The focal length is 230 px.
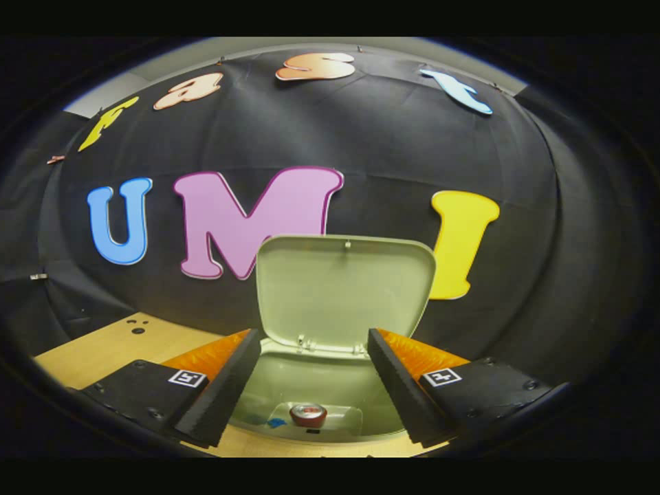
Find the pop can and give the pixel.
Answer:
(309, 414)

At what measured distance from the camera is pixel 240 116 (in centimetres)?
35.7

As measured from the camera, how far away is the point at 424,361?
9.3cm

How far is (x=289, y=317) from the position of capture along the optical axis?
0.836ft

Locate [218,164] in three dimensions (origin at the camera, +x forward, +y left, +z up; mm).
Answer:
(378, 228, 199)

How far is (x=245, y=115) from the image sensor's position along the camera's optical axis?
357 mm

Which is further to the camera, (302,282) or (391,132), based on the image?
(391,132)

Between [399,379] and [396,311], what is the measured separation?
166mm

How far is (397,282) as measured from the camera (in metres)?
0.236

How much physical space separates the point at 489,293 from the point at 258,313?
0.618 metres

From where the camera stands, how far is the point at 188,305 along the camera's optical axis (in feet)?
1.717

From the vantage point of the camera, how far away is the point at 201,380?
0.062 meters

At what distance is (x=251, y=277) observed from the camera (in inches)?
18.07

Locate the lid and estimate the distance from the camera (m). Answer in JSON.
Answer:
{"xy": [344, 293], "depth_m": 0.244}

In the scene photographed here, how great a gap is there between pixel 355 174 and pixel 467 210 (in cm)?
25.2

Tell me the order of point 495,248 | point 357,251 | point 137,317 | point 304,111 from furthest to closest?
point 137,317 > point 495,248 > point 304,111 > point 357,251

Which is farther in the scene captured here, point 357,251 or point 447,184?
point 447,184

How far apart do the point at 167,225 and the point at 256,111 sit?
14.41 inches

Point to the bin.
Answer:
(313, 385)

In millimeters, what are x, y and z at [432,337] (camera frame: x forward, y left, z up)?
(522, -299, -288)
